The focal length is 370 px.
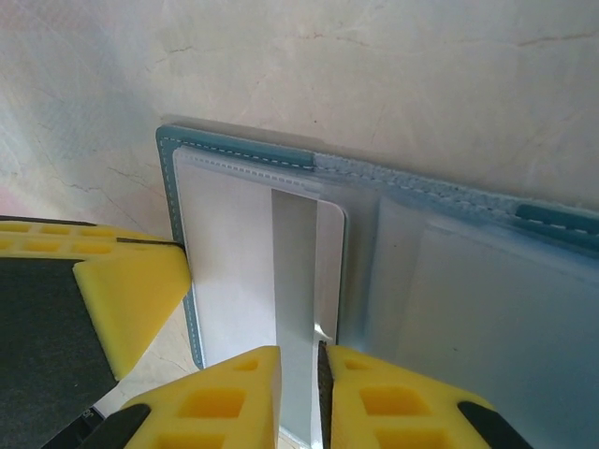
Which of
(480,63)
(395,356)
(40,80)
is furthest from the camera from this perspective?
(40,80)

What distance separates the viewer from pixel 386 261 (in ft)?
0.274

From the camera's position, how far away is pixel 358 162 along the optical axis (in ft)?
0.268

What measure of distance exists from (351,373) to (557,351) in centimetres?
4.0

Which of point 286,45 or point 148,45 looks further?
point 148,45

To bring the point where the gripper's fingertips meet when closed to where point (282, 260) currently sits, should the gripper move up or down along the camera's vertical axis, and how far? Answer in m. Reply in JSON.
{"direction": "up", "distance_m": 0.026}

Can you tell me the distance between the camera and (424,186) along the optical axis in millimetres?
75

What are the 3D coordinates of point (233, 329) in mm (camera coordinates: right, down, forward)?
(-21, 36, 128)

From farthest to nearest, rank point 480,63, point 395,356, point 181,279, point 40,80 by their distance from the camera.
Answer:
point 40,80 → point 181,279 → point 395,356 → point 480,63

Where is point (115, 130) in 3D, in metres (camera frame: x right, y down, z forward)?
(-0.066, -0.035, 0.134)

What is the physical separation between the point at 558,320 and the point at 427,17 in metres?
0.060

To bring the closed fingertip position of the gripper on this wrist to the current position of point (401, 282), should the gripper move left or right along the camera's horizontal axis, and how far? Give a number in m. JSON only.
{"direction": "right", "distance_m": 0.023}

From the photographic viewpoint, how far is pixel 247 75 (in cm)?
9.0

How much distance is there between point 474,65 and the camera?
0.205 feet

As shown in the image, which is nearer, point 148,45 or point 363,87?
point 363,87

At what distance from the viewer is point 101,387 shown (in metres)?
0.099

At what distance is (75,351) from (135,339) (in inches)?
0.59

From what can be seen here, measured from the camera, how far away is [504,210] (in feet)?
0.223

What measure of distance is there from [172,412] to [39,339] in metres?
0.050

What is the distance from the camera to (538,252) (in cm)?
6.6

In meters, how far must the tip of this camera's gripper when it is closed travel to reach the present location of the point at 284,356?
0.026

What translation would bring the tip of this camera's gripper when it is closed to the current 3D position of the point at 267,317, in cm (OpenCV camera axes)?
(-1.0, -0.7, 2.1)

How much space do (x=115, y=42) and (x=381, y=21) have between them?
88 millimetres

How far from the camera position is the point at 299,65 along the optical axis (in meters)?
0.081

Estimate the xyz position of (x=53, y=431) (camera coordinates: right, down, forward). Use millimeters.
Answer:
(-62, 53, 94)

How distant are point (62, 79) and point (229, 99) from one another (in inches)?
3.50

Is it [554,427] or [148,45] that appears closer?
[554,427]
